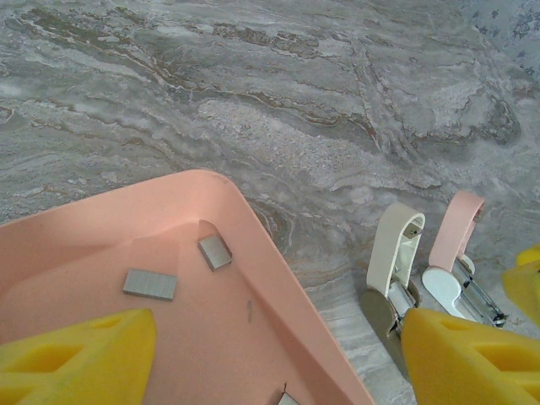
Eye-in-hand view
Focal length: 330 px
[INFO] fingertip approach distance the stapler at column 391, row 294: 9.0 cm
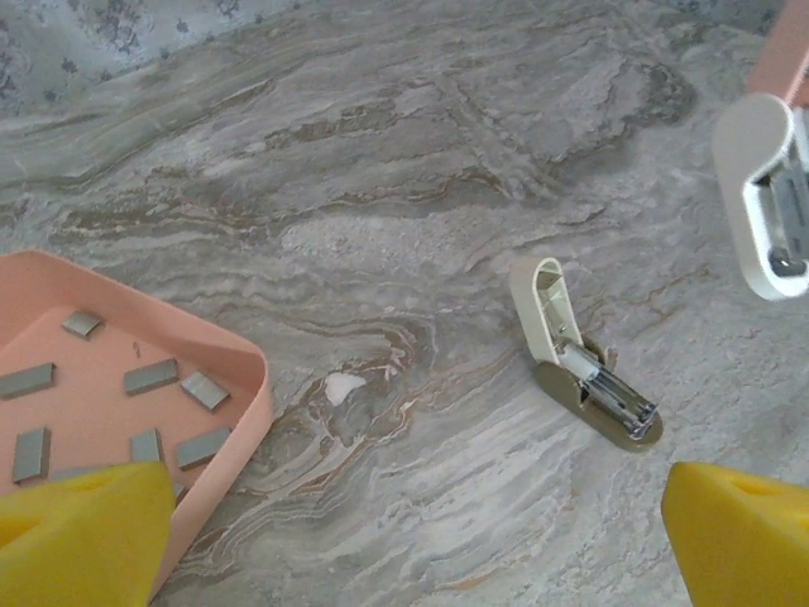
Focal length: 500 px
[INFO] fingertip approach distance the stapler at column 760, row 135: 9.7 cm
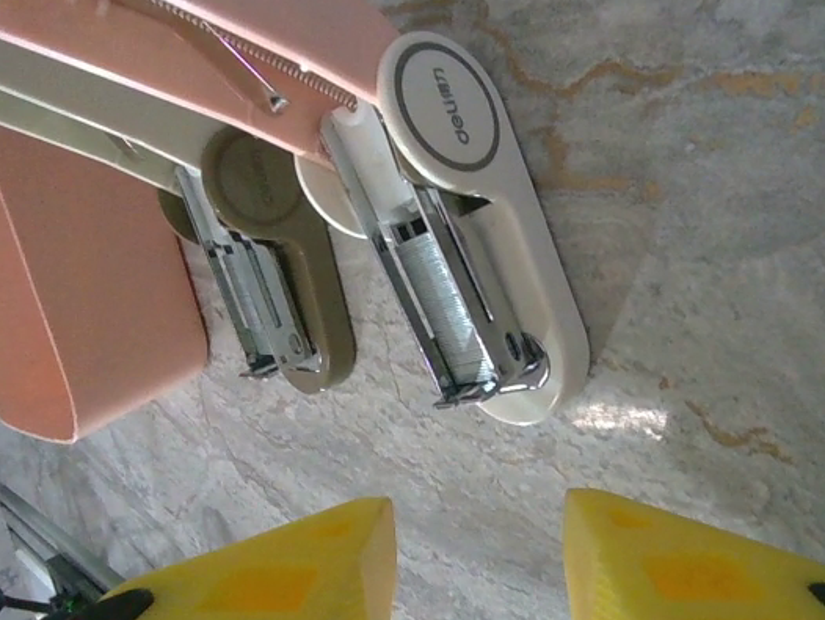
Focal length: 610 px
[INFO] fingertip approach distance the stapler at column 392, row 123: 1.8 cm
